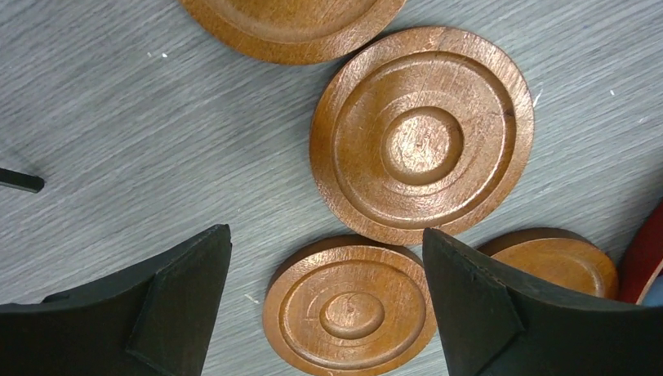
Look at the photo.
> Of the two, the spot at pixel x=108, y=38 and the spot at pixel x=476, y=226, which is closest to the camera?
spot at pixel x=108, y=38
> Of the two, the spot at pixel x=353, y=174 and the spot at pixel x=554, y=264, which is closest to the camera?
spot at pixel x=353, y=174
> Does the spot at pixel x=348, y=264 sit beyond the 11 centimeters mark from the camera? Reply YES or NO.
YES.
> If I'm looking through this camera, how far away is the spot at pixel x=568, y=32 in centimeters?
16.1
> I want to know how far the spot at pixel x=406, y=194 is from the camera. Report lengths in centimeters.
18.4
> Now find how far the spot at pixel x=476, y=226 is from the spot at pixel x=108, y=38. Report lengths in centimeters.
20.9
> Work out how far the spot at pixel x=568, y=32 is from the spot at pixel x=406, y=194. Report lengths in centimeters.
10.5
